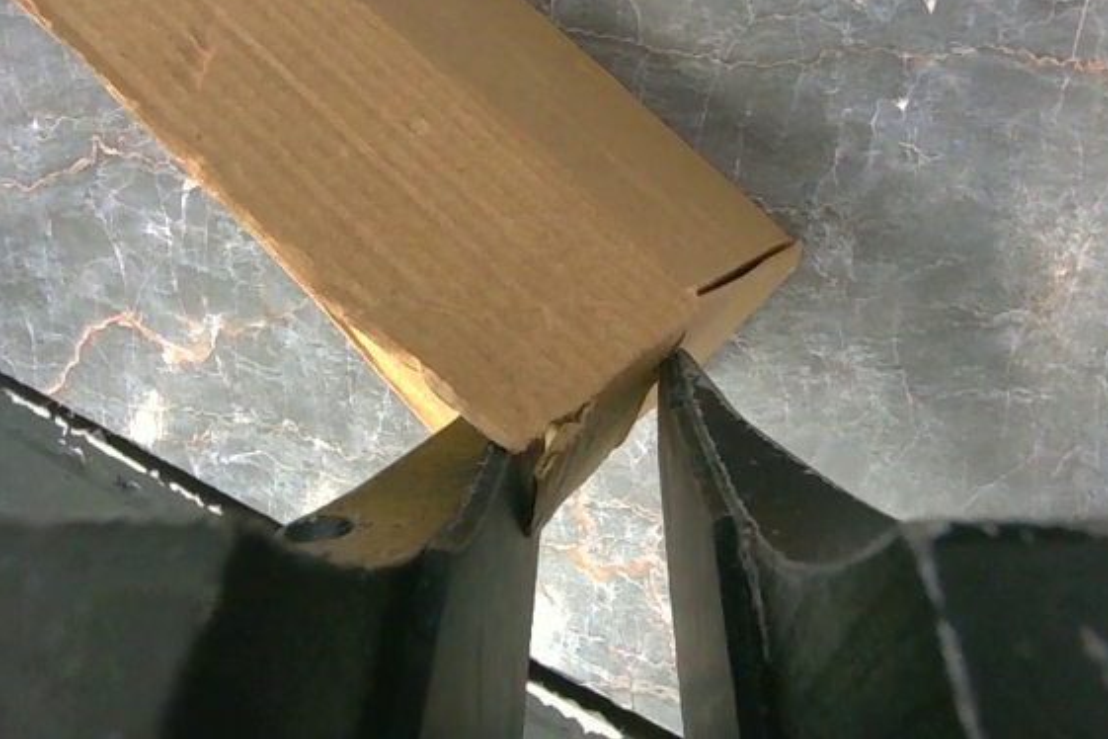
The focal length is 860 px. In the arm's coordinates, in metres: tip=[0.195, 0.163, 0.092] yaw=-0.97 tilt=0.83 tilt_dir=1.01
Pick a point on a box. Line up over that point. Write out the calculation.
Box: pixel (482, 206)
Going straight down, the gripper lands at: (732, 291)
Gap right in the image ≈ -0.010 m
Gap up in the image ≈ 0.029 m
Image right, in the arm's axes = (cos(yaw), sin(yaw)) = (cos(-0.97), sin(-0.97)) = (0.565, -0.825)
Image up, in the arm's axes = (-sin(yaw), cos(yaw)) = (0.825, 0.565)
Move = gap right * image right + gap up * image up = -0.010 * (0.565, -0.825) + 0.029 * (0.825, 0.565) = (0.018, 0.025) m
New position = tip + move = (0.195, 0.163) + (0.018, 0.025) = (0.213, 0.188) m
Length of the move = sqrt(0.018^2 + 0.025^2) = 0.031 m
Already lined up (within 0.02 m)? 0.031 >= 0.02, so no
